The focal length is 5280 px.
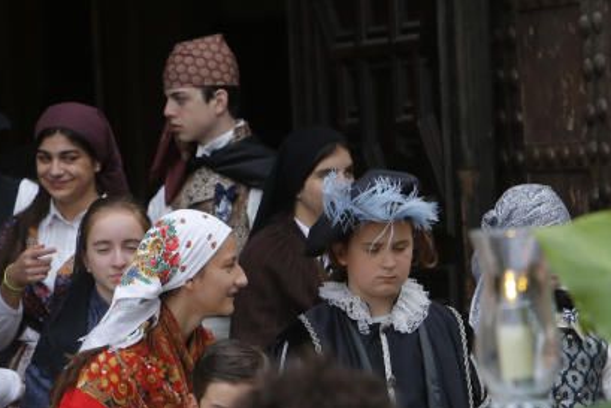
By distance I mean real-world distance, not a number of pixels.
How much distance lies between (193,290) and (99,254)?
73.7 inches

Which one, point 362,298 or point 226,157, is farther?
point 226,157

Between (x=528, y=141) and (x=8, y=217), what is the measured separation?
202 cm

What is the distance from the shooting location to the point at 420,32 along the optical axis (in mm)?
16469

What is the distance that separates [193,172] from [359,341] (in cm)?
347

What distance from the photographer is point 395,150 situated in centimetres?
1673

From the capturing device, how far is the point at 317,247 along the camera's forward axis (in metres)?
13.2

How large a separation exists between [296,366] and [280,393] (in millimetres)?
189

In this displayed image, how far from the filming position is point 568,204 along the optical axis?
1576 cm

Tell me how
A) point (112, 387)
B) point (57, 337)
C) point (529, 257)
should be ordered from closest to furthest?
point (529, 257), point (112, 387), point (57, 337)

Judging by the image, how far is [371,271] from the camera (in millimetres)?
12927

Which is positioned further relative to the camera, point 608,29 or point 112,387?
point 608,29

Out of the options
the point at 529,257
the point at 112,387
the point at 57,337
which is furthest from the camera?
the point at 57,337

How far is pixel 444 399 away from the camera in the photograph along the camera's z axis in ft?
42.2

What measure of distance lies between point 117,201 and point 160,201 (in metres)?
1.76

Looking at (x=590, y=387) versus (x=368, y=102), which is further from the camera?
(x=368, y=102)

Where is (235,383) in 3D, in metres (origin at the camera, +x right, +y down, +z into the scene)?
(-0.15, 0.39, 11.53)

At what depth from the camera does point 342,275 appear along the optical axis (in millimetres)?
13254

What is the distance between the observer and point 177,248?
12.4 m

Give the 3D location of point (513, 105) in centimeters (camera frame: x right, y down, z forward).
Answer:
(63, -30, 1606)

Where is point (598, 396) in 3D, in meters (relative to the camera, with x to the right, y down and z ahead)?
(0.74, 0.48, 13.29)

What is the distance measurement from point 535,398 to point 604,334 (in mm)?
268

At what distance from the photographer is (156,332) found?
12538mm
